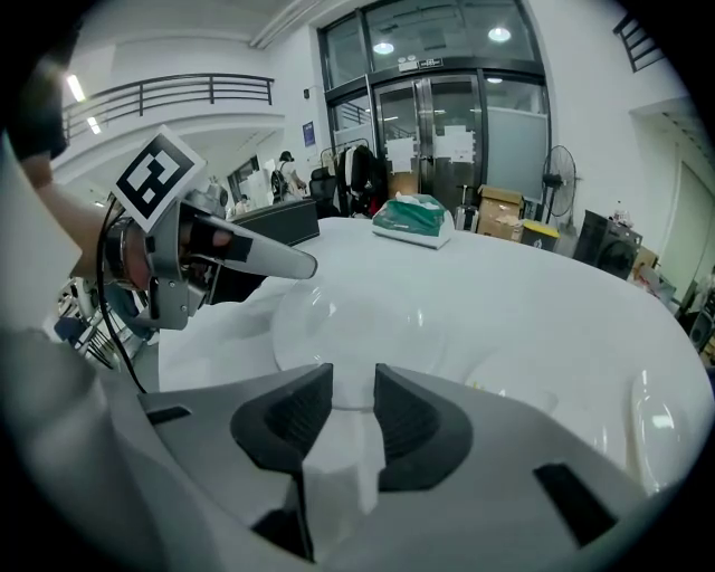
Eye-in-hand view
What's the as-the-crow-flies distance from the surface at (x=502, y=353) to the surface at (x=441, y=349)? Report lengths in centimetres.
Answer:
Roughly 5.7 centimetres in a straight line.
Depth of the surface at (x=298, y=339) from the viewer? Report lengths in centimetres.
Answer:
Depth: 15.7 centimetres.
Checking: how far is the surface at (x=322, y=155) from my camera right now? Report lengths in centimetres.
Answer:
Somewhere near 263.8 centimetres.
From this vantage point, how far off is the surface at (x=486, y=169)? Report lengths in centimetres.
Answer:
Its depth is about 172.5 centimetres.
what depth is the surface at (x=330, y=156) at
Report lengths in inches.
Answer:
I'd estimate 101.6 inches.
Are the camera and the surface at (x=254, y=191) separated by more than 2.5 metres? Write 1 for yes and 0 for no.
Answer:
1
